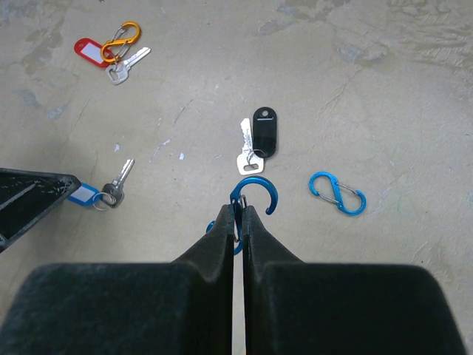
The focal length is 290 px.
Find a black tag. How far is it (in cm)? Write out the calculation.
Location: (264, 127)
Endpoints: (264, 107), (264, 157)
Size in the image = 157 − 107 = 50 px
True size ≈ 4.8 cm
Depth = focal length × true size ÷ size in the image = 290 × 4.8 ÷ 50 = 27.8 cm
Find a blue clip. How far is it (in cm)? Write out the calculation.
Location: (338, 201)
Endpoints: (311, 178), (363, 208)
Size in the image = √((363 − 311)² + (208 − 178)²) = 60 px
True size ≈ 5.1 cm
Depth = focal length × true size ÷ size in the image = 290 × 5.1 ÷ 60 = 24.6 cm
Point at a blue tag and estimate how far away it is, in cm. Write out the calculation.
Location: (84, 196)
Endpoints: (78, 203), (93, 187)
Size in the image = √((93 − 78)² + (203 − 187)²) = 22 px
True size ≈ 2.2 cm
Depth = focal length × true size ÷ size in the image = 290 × 2.2 ÷ 22 = 29.0 cm
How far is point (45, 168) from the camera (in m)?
0.310
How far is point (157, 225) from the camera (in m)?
0.283
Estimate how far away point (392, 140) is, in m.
0.252
